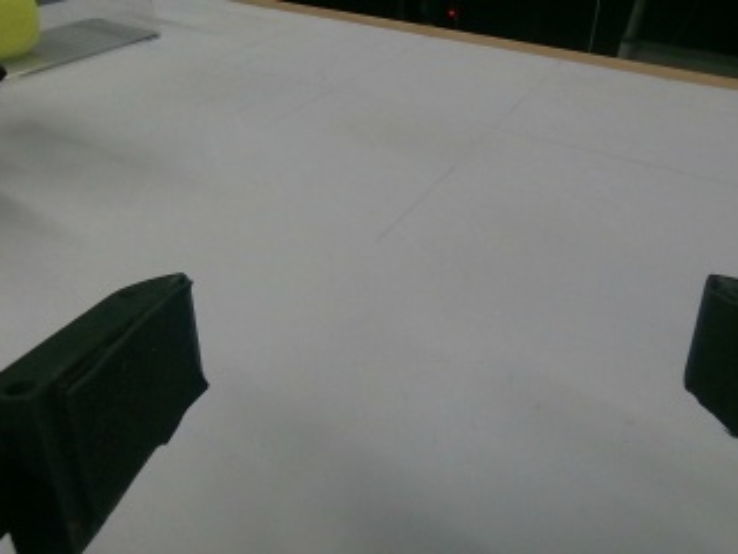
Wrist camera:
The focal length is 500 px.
point (x=437, y=319)/point (x=729, y=190) closer to camera:
Point (x=437, y=319)
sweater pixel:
Not in this picture
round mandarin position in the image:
Not visible
closest between the tray and point (x=550, y=298):
Point (x=550, y=298)
